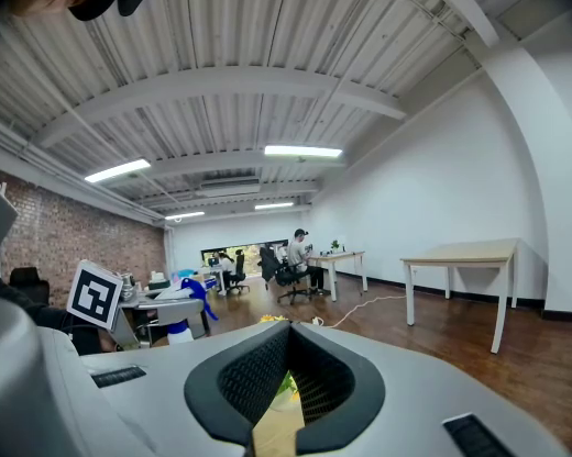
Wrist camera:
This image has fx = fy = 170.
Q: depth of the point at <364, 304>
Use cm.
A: 224.3 cm
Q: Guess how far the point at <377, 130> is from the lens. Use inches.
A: 103.0 in
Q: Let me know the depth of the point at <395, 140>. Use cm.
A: 235.3 cm
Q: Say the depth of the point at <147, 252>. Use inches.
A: 171.5 in
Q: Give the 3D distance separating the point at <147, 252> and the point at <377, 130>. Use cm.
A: 677.3 cm
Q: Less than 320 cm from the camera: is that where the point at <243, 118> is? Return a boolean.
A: true
